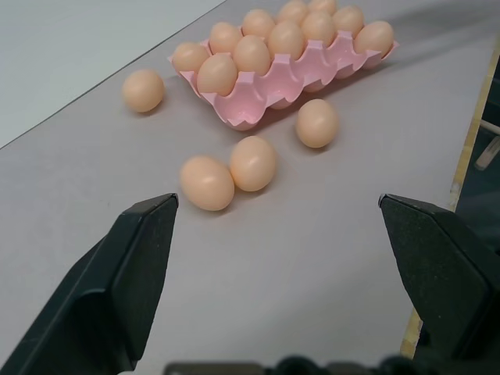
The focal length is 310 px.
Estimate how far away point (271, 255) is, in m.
0.220
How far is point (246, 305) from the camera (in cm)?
19.9
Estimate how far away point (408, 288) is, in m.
0.087
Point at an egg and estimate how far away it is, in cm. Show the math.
Pixel: (207, 183)
Edge pixels: (180, 183), (233, 183)
Size in pixels = 233 - 180 = 53 px
True size ≈ 3.9 cm
Depth = focal length * true size / size in pixels = 310 * 3.9 / 53 = 22.8 cm
